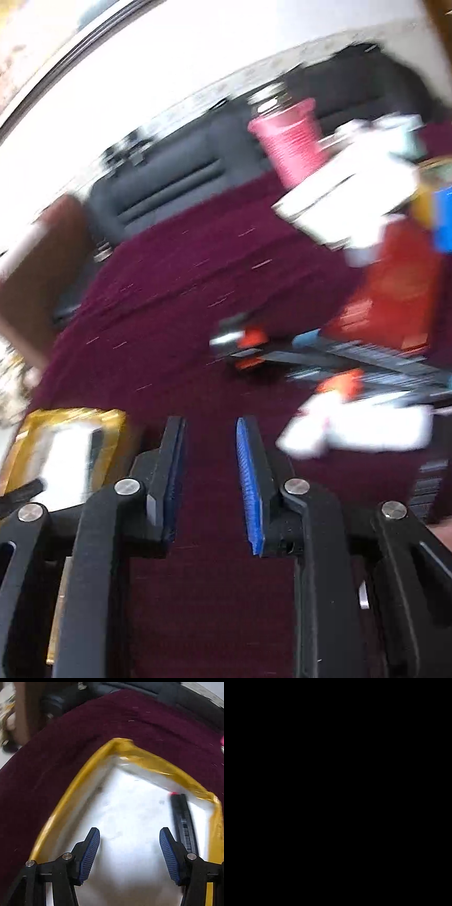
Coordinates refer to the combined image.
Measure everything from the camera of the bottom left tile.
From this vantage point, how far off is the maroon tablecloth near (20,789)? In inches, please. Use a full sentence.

Relative to the camera, the maroon tablecloth near (20,789) sits at a depth of 5.5 in.

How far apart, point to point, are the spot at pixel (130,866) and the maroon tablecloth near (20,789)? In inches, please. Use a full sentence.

As the crow flies, the spot at pixel (130,866) to the maroon tablecloth near (20,789) is 6.3 in.

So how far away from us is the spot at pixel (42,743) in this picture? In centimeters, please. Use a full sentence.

Along the camera's viewing axis, the spot at pixel (42,743) is 18.9 cm out.

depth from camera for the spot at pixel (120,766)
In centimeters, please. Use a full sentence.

The depth of the spot at pixel (120,766) is 17.9 cm.

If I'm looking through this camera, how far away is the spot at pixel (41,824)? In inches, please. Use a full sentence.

The spot at pixel (41,824) has a depth from the camera of 5.0 in.

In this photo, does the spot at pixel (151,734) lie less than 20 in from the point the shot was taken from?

yes

